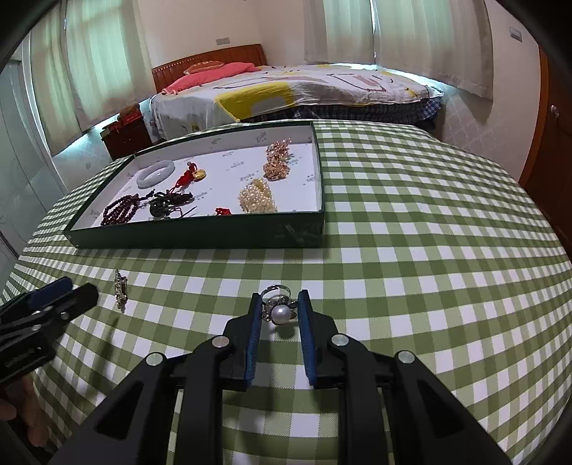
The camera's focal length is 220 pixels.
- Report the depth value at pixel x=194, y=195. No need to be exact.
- Close to 24 centimetres.
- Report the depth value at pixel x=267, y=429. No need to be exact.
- Close to 9 centimetres.
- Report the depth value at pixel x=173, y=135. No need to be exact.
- Close to 105 centimetres.
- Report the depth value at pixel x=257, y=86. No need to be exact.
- Close to 48 centimetres.
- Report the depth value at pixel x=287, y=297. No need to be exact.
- Close to 13 centimetres.
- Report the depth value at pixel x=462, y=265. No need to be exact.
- Close to 13 centimetres.
